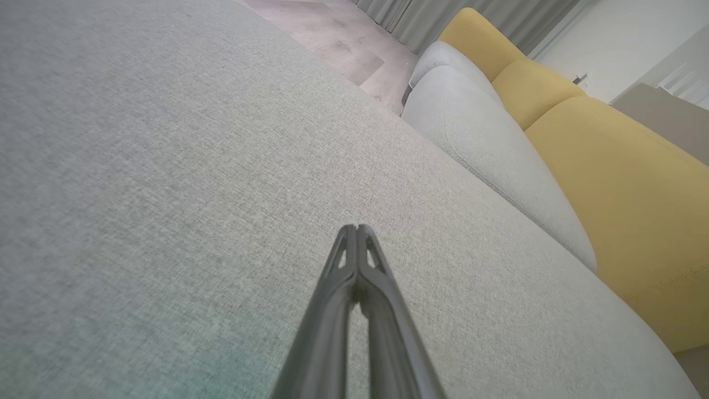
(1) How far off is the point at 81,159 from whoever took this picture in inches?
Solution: 5
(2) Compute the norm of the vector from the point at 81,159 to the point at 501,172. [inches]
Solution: 26
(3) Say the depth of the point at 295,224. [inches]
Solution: 6
